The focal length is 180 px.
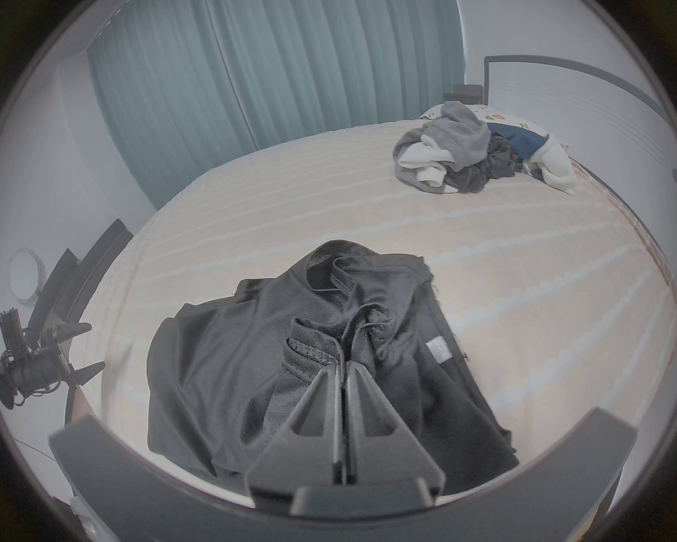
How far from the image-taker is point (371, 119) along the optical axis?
43.99 inches

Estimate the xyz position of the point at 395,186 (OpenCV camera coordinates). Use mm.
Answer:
(108, -160, 318)

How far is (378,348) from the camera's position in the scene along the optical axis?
0.13m

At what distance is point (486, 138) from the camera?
0.24 m

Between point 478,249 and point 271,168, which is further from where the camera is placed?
point 271,168

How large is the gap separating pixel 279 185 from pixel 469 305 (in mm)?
474

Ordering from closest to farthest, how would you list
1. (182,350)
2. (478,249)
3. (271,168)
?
(182,350) → (478,249) → (271,168)

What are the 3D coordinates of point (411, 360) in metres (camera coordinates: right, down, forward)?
(0.052, 0.063, 0.117)

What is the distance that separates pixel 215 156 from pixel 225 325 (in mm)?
1853

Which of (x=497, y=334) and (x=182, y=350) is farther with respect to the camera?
(x=182, y=350)

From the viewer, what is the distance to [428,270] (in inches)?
6.81

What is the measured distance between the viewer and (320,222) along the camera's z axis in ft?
0.92

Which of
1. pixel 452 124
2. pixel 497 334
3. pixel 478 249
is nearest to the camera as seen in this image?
pixel 497 334

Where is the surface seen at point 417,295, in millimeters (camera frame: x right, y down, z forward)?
(69, 21, 150)

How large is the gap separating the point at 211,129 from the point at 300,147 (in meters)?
1.14

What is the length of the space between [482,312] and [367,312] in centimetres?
11.4

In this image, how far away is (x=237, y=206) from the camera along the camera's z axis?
0.41 m

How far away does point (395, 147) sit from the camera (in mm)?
359

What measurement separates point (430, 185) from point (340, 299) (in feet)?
0.87

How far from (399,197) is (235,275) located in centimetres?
28.9

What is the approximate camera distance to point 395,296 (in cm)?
14.9

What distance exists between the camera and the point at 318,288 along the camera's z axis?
169mm
